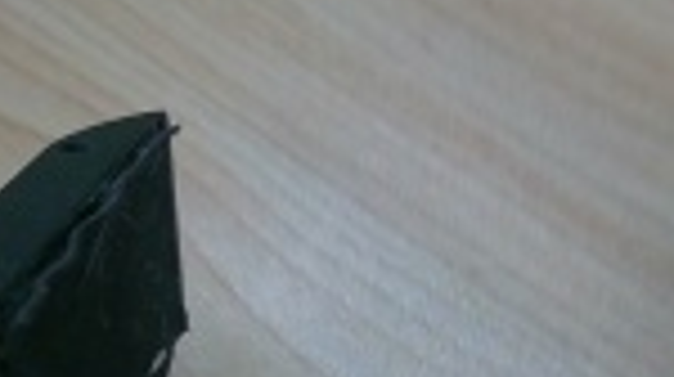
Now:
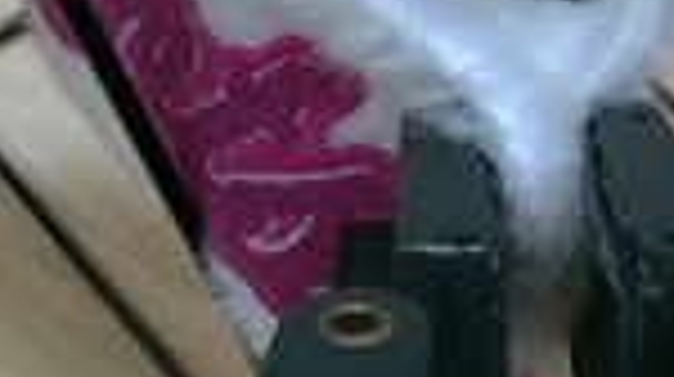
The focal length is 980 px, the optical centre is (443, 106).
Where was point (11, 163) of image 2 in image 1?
out of view
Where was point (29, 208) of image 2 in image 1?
out of view
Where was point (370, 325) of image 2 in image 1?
on the gripper
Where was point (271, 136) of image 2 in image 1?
out of view
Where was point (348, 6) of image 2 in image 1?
out of view
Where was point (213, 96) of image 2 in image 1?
out of view
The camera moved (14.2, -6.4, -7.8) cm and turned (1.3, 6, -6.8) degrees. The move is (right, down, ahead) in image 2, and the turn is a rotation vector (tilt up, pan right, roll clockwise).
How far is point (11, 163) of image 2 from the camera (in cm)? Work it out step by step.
Same point in image 1: out of view, so can't triangulate
Estimated depth ≈ 25.3 cm
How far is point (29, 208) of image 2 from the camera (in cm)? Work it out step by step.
Same point in image 1: out of view, so can't triangulate
Estimated depth ≈ 24.7 cm
